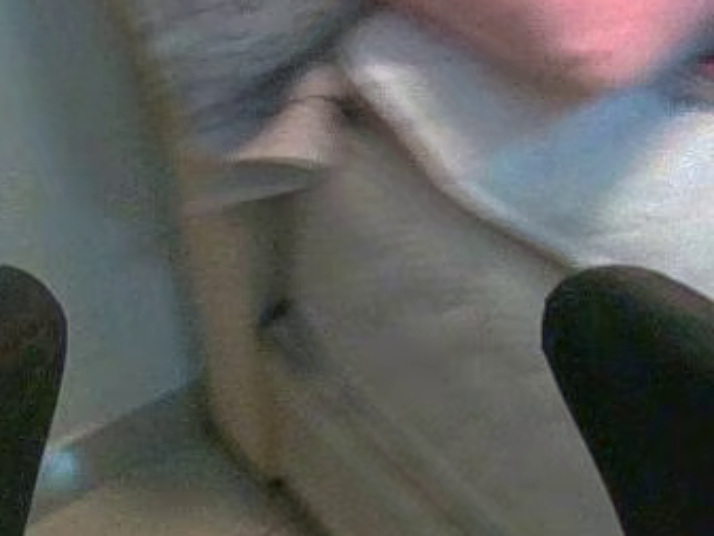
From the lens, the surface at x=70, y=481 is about 973 millimeters away.
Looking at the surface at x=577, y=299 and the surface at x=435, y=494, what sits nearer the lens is the surface at x=577, y=299.
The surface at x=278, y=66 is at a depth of 633 millimeters.
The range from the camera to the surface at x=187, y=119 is 630 millimeters.
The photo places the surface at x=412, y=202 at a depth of 583 millimeters.
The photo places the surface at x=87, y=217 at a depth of 836 millimeters.
